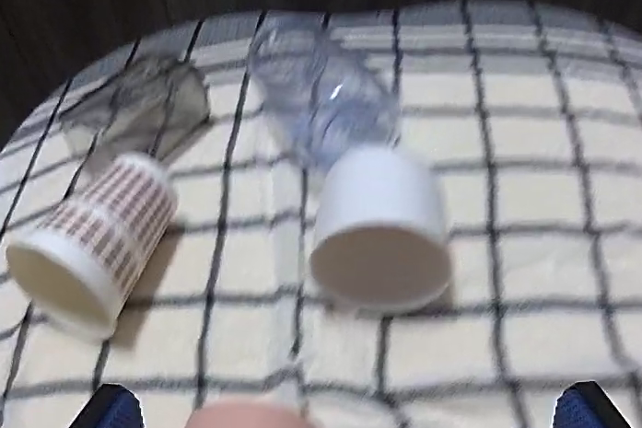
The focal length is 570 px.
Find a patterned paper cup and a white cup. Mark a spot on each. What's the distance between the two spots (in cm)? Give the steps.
Patterned paper cup: pixel (80, 260), depth ≈ 25.5 cm
White cup: pixel (377, 256), depth ≈ 25.8 cm
Gap across the image ≈ 14.4 cm
Depth gap = 25.8 − 25.5 = 0.3 cm
Total distance = √(gap across the image² + depth gap²) = √(14.4² + 0.3²) = 14.4 cm
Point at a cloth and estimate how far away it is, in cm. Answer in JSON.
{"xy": [612, 252], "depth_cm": 29.5}
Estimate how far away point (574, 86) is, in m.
0.393
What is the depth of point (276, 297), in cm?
30.3
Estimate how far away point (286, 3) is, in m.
0.942
